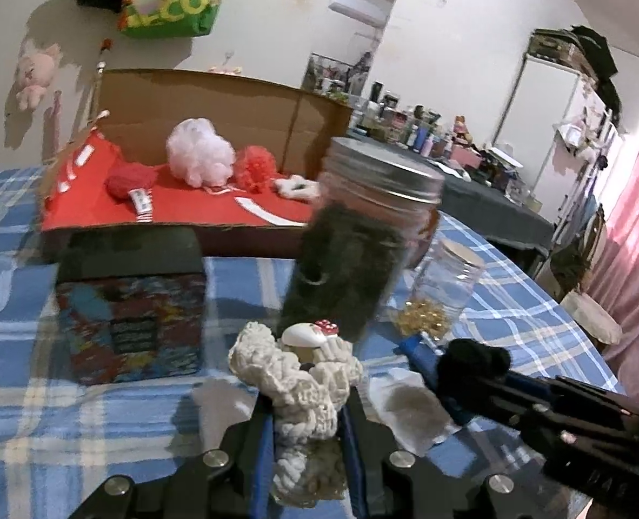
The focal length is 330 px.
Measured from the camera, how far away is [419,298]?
0.791ft

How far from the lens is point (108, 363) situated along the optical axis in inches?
5.08

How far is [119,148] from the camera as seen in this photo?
1.206 feet

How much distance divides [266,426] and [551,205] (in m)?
2.224

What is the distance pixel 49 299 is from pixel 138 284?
0.106m

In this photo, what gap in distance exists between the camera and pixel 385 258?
6.07 inches

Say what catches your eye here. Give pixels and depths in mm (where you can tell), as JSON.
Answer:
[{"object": "dark patterned box", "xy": [131, 311], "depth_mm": 122}, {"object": "red mesh puff", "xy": [255, 165]}, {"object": "cream knitted scrunchie", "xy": [301, 376], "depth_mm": 99}, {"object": "pale pink mesh puff", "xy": [199, 152]}]

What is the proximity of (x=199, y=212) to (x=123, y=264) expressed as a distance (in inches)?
8.19

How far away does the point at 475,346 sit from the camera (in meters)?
0.158

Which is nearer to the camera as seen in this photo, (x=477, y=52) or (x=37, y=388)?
(x=37, y=388)

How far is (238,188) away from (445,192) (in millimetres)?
789

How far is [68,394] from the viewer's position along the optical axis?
0.389ft

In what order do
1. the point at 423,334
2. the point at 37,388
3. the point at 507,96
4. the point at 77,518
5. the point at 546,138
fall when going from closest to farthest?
the point at 77,518, the point at 37,388, the point at 423,334, the point at 546,138, the point at 507,96

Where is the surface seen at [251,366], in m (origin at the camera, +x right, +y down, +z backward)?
(-0.021, 0.033, -0.098)

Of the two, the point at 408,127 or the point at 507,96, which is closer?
the point at 408,127

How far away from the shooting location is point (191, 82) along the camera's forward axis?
37.6 centimetres

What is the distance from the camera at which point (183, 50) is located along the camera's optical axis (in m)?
1.015

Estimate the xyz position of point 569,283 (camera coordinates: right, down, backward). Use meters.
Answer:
(1.623, 0.080, -1.707)
